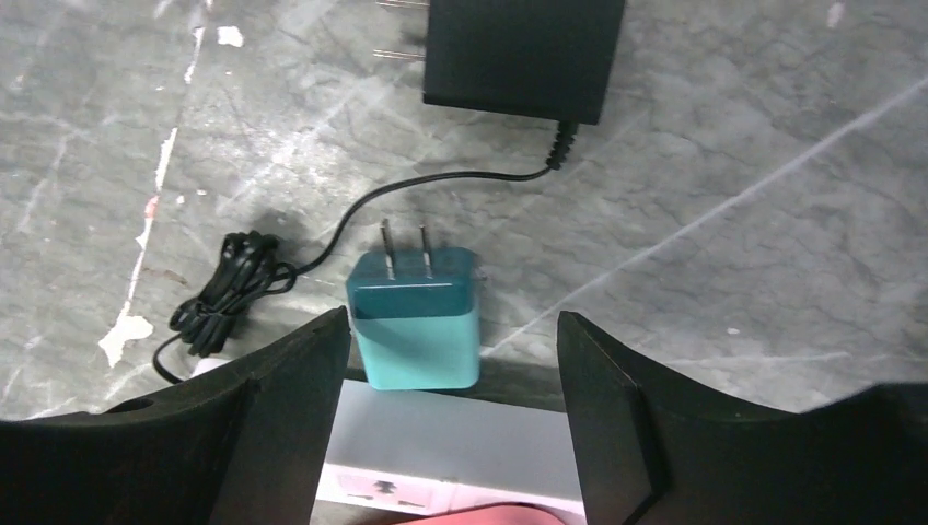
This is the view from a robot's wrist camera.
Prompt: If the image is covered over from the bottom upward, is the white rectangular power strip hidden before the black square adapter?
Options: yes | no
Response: yes

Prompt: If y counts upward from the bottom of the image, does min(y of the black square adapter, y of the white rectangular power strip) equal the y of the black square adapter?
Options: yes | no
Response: no

